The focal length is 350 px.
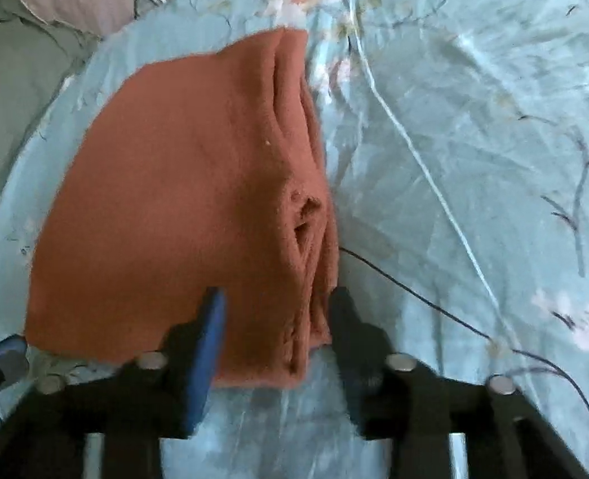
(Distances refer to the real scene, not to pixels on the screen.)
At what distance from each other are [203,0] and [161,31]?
0.083 meters

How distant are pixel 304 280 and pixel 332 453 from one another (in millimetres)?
76

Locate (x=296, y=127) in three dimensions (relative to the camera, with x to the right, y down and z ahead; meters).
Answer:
(0.002, -0.066, 0.198)

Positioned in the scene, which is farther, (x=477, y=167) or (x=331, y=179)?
(x=331, y=179)

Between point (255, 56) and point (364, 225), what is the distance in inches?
6.81

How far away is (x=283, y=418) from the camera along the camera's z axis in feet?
0.461

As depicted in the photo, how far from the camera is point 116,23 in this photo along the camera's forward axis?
54.2 cm

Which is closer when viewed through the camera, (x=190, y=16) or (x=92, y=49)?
(x=190, y=16)

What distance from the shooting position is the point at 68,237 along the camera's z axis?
22.0 centimetres

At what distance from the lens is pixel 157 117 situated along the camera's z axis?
26.1 cm

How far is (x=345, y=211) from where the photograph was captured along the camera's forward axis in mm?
193

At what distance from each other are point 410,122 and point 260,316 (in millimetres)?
152

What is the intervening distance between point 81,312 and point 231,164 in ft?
0.450

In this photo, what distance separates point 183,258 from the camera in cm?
18.3

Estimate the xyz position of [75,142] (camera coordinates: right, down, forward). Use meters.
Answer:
(-0.304, -0.130, 0.398)

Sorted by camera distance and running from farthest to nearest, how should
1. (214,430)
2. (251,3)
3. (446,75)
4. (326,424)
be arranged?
1. (251,3)
2. (446,75)
3. (214,430)
4. (326,424)

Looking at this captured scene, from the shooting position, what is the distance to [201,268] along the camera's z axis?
0.174 m

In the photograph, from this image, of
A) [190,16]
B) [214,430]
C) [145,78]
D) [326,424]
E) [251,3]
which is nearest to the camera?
[326,424]

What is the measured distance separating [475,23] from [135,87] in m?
0.347

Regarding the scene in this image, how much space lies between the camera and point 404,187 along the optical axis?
0.180 m

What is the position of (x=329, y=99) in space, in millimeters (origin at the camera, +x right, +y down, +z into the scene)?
(29, -113, 264)

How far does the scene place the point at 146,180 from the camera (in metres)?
0.225

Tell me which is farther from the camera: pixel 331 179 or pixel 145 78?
pixel 145 78
